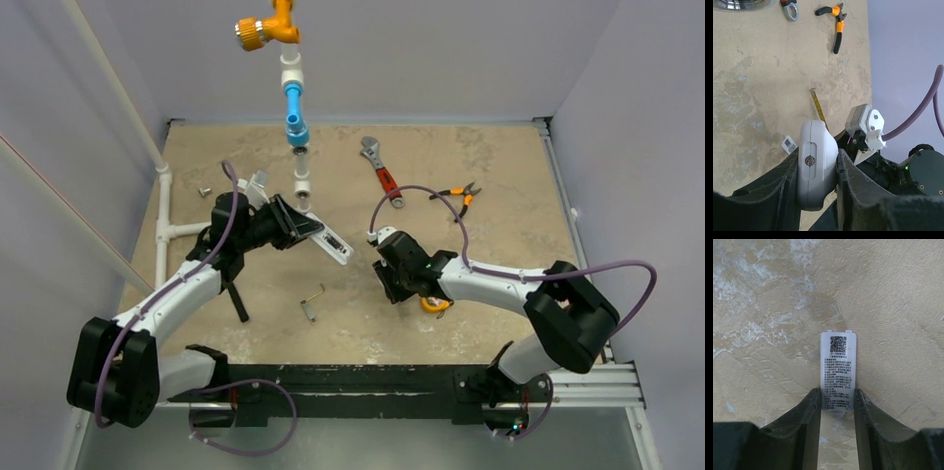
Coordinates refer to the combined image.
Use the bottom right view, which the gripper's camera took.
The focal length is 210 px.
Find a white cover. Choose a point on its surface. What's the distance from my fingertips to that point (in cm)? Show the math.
Where the fingertips would meet: pixel (838, 394), depth ≈ 14.8 cm
White cover: pixel (837, 369), depth ≈ 14.2 cm
Forward = object depth − fingertip depth = 14.2 − 14.8 = -0.6 cm
Right of the fingertips ≈ 0.0 cm
Down from the fingertips ≈ -1.8 cm
Total distance = √(forward² + right² + down²) = √((-0.6)² + 0.0² + (-1.8)²) = 1.9 cm
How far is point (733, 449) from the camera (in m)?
0.032
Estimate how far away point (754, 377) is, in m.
0.151
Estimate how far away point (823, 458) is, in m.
0.172
